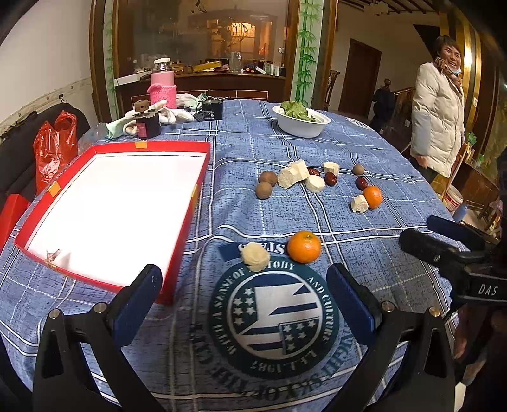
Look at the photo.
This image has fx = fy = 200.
Checking the pale knobbly fruit at (256, 256) against the shallow red-rimmed white tray at (118, 210), the farther from the camera turns out to be the shallow red-rimmed white tray.
The pale knobbly fruit at (256, 256) is approximately 28 mm in width.
